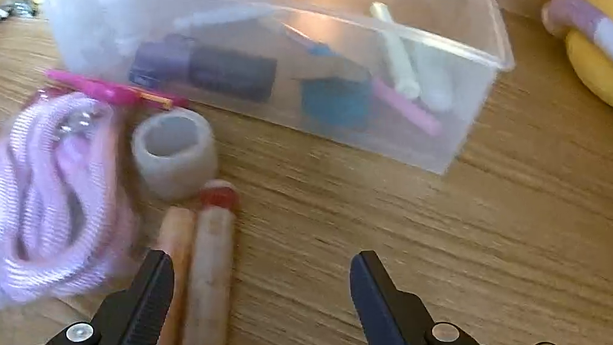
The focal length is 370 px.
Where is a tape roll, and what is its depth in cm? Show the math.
Location: (174, 146)
Edge pixels: (137, 168), (214, 141)
Size in pixels = √((214 - 137)² + (168 - 141)²) = 82 px
Real size ≈ 3.6 cm
Distance from the camera = focal length × real size / size in pixels = 370 × 3.6 / 82 = 16.2 cm
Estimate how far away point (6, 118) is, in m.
0.22
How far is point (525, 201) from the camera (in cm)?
16.0
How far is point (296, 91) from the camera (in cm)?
17.6
